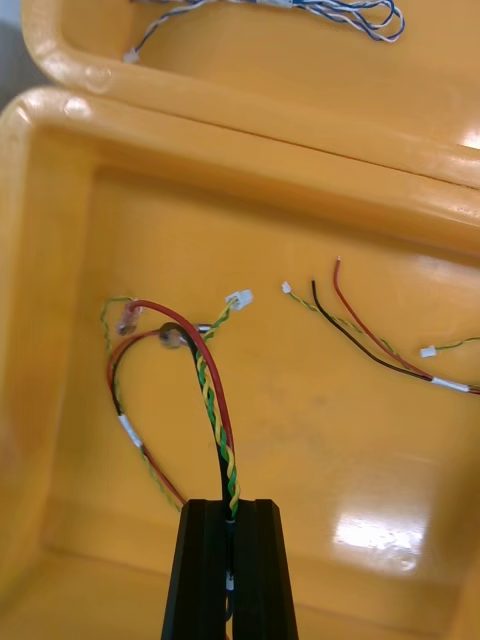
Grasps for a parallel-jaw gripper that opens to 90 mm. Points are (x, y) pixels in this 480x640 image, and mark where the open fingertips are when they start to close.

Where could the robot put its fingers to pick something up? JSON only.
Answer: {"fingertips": [[177, 351], [260, 408]]}

